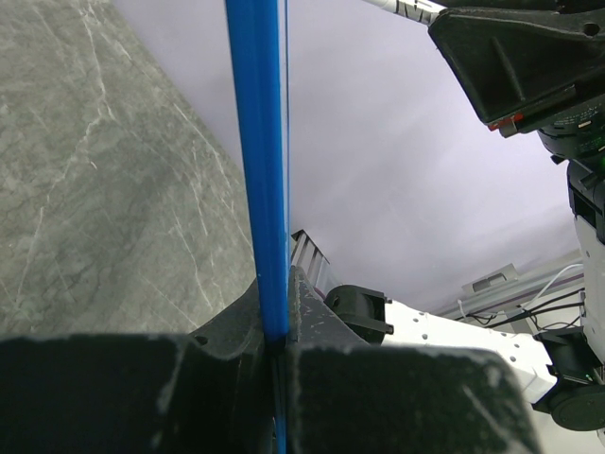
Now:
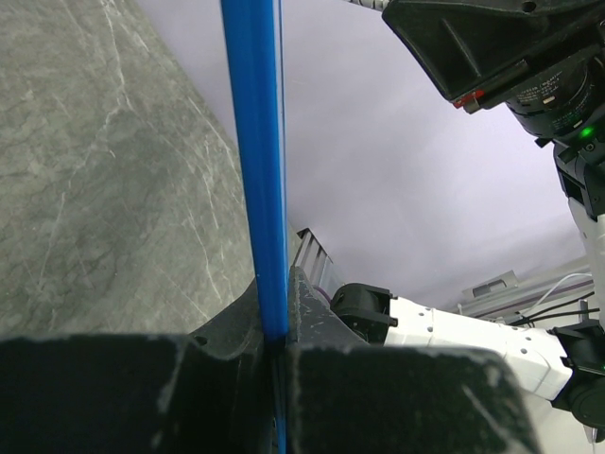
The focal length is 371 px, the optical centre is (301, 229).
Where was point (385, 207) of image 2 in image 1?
[379, 205]
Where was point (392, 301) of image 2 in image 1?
[387, 305]
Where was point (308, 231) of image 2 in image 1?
[303, 232]
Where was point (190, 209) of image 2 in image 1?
[177, 217]
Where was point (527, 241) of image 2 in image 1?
[526, 233]
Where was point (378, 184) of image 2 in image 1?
[371, 183]
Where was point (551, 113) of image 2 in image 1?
moved
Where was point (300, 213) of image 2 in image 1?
[296, 214]
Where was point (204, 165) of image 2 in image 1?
[192, 171]
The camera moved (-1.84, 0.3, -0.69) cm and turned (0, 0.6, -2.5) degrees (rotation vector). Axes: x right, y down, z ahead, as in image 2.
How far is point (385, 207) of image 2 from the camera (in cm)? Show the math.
Same point in image 1: (379, 205)
Lens distortion: small
Without the rotation = (379, 205) rotated by (0, -0.6, 2.5) degrees = (376, 208)
Shift in x = 376 - 385 = -9 px, too small to triangulate
Depth by eye ≈ 68.6 cm
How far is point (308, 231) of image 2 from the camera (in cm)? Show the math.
Same point in image 1: (303, 232)
Lens distortion: small
Without the rotation = (303, 232) rotated by (0, -0.6, 2.5) degrees = (299, 232)
Shift in x = 299 - 308 = -9 px, too small to triangulate
Depth by eye ≈ 73.3 cm
